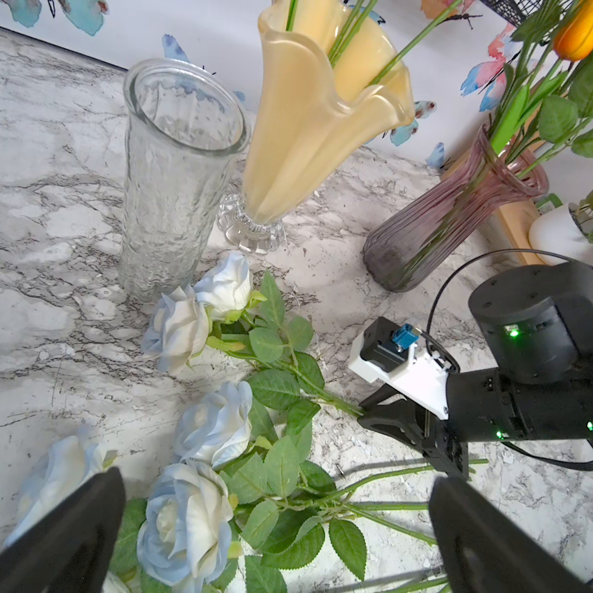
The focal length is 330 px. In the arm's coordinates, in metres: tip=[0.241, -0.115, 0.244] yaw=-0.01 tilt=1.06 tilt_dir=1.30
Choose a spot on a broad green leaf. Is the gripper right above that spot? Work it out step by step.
Broad green leaf: at (348, 542)
Where the gripper would land: (175, 503)
Gap right in the image ≈ 0.162 m
Gap up in the image ≈ -0.026 m
Image right, in the arm's axes = (cos(yaw), sin(yaw)) = (cos(-0.01), sin(-0.01)) = (1.000, -0.010)
Image up, in the arm's axes = (-sin(yaw), cos(yaw)) = (0.010, 1.000)
Move = gap right × image right + gap up × image up = 0.162 × (1.000, -0.010) + (-0.026) × (0.010, 1.000) = (0.162, -0.028) m
New position = tip + move = (0.241, -0.115) + (0.162, -0.028) = (0.403, -0.143) m
Length of the move = √(0.162² + (-0.028)²) = 0.164 m
Lined up (within 0.02 m)? 0.164 ≥ 0.02, so no
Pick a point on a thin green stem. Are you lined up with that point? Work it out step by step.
Thin green stem: at (391, 63)
Where the gripper would land: (175, 503)
Gap right in the image ≈ 0.113 m
Gap up in the image ≈ 0.317 m
Image right, in the arm's axes = (cos(yaw), sin(yaw)) = (cos(-0.01), sin(-0.01)) = (1.000, -0.010)
Image up, in the arm's axes = (-sin(yaw), cos(yaw)) = (0.010, 1.000)
Move = gap right × image right + gap up × image up = 0.113 × (1.000, -0.010) + 0.317 × (0.010, 1.000) = (0.116, 0.316) m
New position = tip + move = (0.241, -0.115) + (0.116, 0.316) = (0.357, 0.201) m
Length of the move = √(0.116² + 0.316²) = 0.337 m
Lined up (within 0.02 m)? 0.337 ≥ 0.02, so no
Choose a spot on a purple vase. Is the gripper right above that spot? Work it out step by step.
Purple vase: at (407, 245)
Where the gripper would land: (175, 503)
Gap right in the image ≈ 0.246 m
Gap up in the image ≈ 0.268 m
Image right, in the arm's axes = (cos(yaw), sin(yaw)) = (cos(-0.01), sin(-0.01)) = (1.000, -0.010)
Image up, in the arm's axes = (-sin(yaw), cos(yaw)) = (0.010, 1.000)
Move = gap right × image right + gap up × image up = 0.246 × (1.000, -0.010) + 0.268 × (0.010, 1.000) = (0.249, 0.266) m
New position = tip + move = (0.241, -0.115) + (0.249, 0.266) = (0.490, 0.151) m
Length of the move = √(0.249² + 0.266²) = 0.364 m
Lined up (within 0.02 m)? 0.364 ≥ 0.02, so no
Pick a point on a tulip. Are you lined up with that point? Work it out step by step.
Tulip: at (575, 40)
Where the gripper would land: (175, 503)
Gap right in the image ≈ 0.272 m
Gap up in the image ≈ 0.348 m
Image right, in the arm's axes = (cos(yaw), sin(yaw)) = (cos(-0.01), sin(-0.01)) = (1.000, -0.010)
Image up, in the arm's axes = (-sin(yaw), cos(yaw)) = (0.010, 1.000)
Move = gap right × image right + gap up × image up = 0.272 × (1.000, -0.010) + 0.348 × (0.010, 1.000) = (0.275, 0.345) m
New position = tip + move = (0.241, -0.115) + (0.275, 0.345) = (0.516, 0.230) m
Length of the move = √(0.275² + 0.345²) = 0.441 m
Lined up (within 0.02 m)? 0.441 ≥ 0.02, so no
